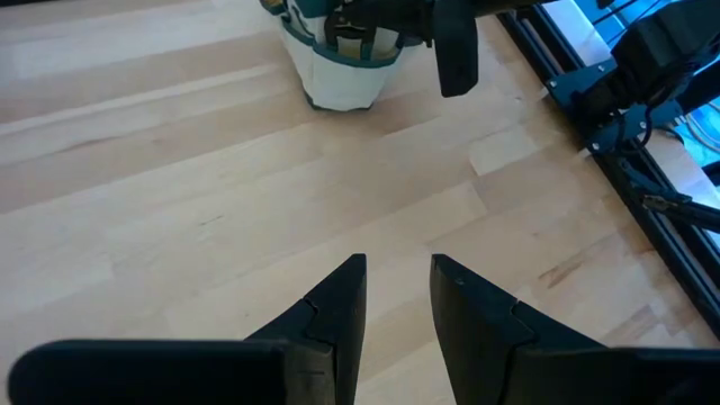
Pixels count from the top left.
Prompt: Camera distance of the point at (x=341, y=347)?
(1) 13.3 cm
(2) 6.3 cm
Response: 2

Prompt: From this vantage point, how far off is the point at (x=233, y=164)?
(1) 39.5 cm
(2) 85.6 cm
Response: 1

Prompt: Is the point at (x=502, y=82) located more distant from the camera compared to the point at (x=336, y=161)?
(1) No
(2) Yes
Response: 2

Prompt: How much distance separates the camera from the point at (x=134, y=224)?
(1) 52.0 cm
(2) 35.2 cm
Response: 2

Prompt: How far apart are the point at (x=233, y=164) and the point at (x=502, y=82) in real space, point to point?
(1) 20.4 cm
(2) 39.3 cm
Response: 2

Prompt: How much is the distance from the point at (x=134, y=224) to the point at (x=341, y=347)?
(1) 16.7 cm
(2) 7.7 cm
(3) 36.2 cm
(4) 3.6 cm
Response: 3

Prompt: camera to the point at (x=321, y=170) distance pls
(1) 41.6 cm
(2) 19.2 cm
Response: 1

Prompt: Next, the distance between the point at (x=336, y=161) and the point at (x=66, y=176).
(1) 12.3 cm
(2) 18.2 cm
(3) 40.1 cm
(4) 27.0 cm
Response: 4

